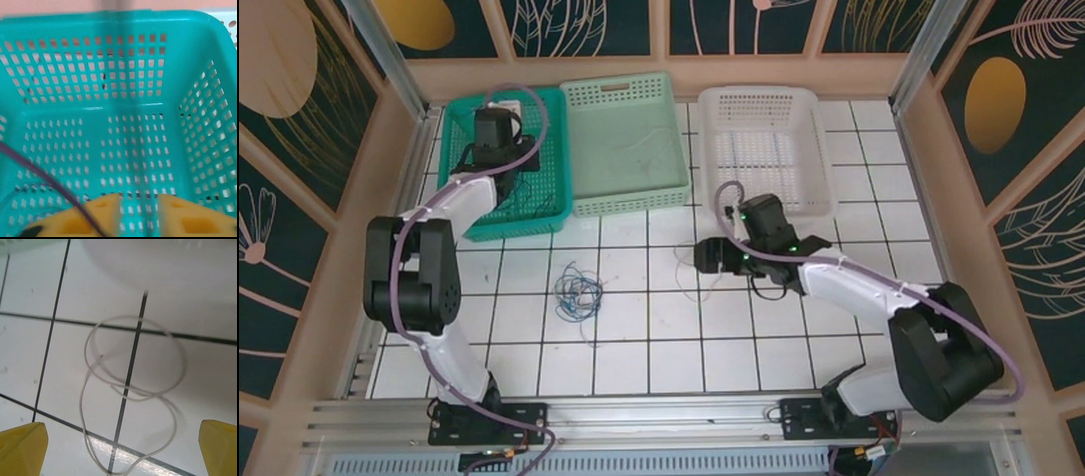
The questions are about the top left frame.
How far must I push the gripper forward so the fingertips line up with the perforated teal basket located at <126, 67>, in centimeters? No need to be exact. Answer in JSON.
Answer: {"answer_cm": 16}
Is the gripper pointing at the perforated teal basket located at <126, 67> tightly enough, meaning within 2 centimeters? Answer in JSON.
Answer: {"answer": false}
